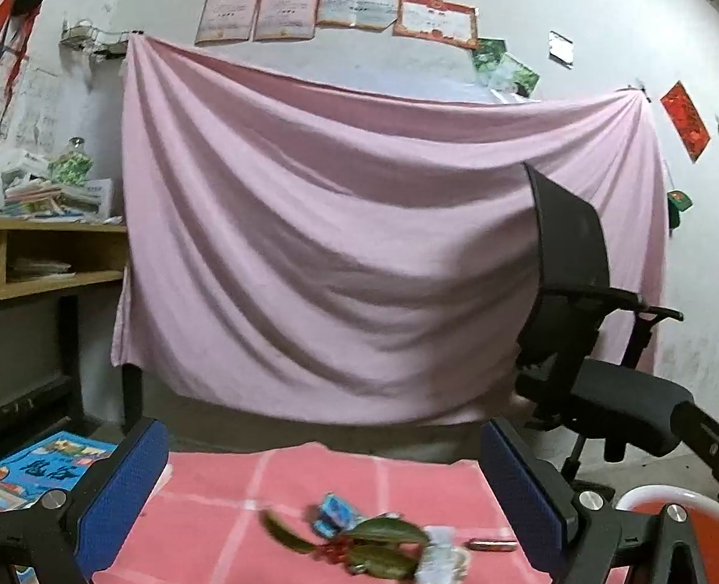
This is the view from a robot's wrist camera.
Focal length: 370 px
Camera distance of the blue wrapper, in inches? No need to be exact. Number only. 9
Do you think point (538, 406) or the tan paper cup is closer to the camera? not in this picture
